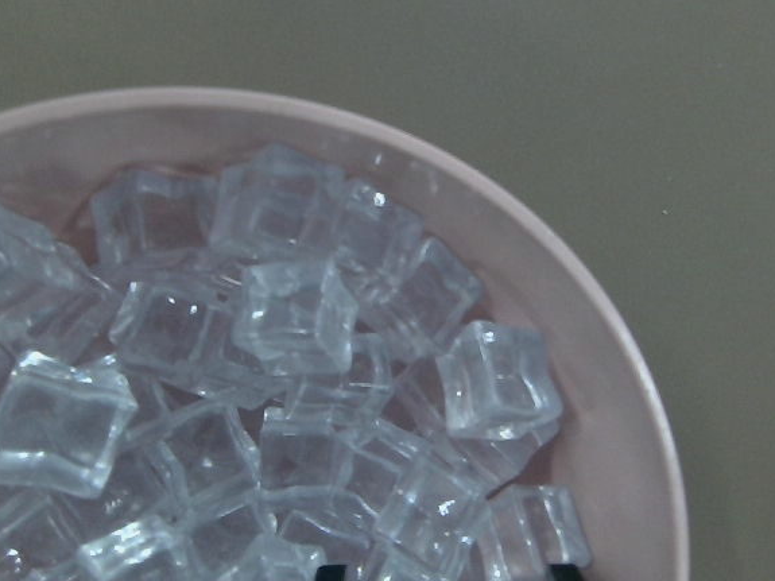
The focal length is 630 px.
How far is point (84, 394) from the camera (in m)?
0.14
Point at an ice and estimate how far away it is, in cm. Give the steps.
Pixel: (59, 415)
Edges: (39, 486), (78, 370)
Span in the image = √((78 - 39)² + (486 - 370)²) = 122 px
True span ≈ 2.5 cm
Depth = focal length · true span / span in the image = 630 · 2.5 / 122 = 12.9 cm
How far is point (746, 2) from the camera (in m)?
0.26
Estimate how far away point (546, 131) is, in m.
0.23
